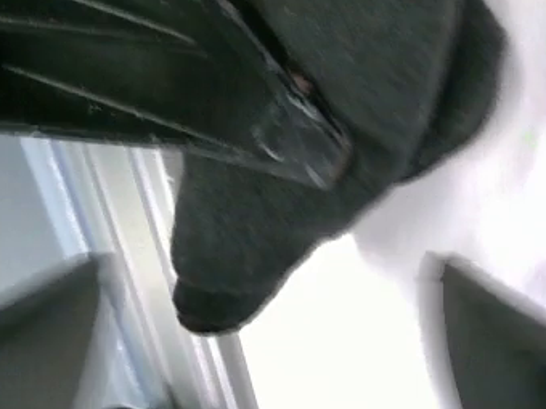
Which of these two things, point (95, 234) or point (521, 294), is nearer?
point (521, 294)

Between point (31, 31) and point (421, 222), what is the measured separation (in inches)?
5.14

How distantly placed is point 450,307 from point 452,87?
41 mm

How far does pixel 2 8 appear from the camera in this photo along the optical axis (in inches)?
3.99

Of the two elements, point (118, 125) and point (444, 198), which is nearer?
point (118, 125)

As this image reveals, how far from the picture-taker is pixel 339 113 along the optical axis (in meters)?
0.112

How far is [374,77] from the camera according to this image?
107 millimetres

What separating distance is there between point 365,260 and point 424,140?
0.337 feet

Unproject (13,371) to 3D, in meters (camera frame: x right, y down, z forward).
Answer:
(-0.038, 0.025, 0.095)

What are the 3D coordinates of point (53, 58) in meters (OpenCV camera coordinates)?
(-0.040, -0.027, 0.117)

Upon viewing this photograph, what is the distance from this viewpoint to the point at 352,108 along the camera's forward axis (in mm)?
111

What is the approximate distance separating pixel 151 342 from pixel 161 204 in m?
0.089

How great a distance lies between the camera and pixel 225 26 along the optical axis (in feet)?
0.331

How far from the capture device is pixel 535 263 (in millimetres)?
179

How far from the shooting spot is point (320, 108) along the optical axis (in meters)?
0.110

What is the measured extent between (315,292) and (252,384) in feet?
0.245

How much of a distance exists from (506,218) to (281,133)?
9.4 cm

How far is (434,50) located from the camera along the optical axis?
0.343 ft

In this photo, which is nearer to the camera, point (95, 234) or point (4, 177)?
point (95, 234)

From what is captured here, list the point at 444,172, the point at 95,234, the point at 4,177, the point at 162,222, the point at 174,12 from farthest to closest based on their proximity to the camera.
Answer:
1. the point at 4,177
2. the point at 95,234
3. the point at 162,222
4. the point at 444,172
5. the point at 174,12

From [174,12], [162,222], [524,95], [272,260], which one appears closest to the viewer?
[174,12]

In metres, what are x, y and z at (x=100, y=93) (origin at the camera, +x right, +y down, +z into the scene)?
(-0.032, -0.020, 0.117)

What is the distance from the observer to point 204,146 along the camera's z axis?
11.6 centimetres
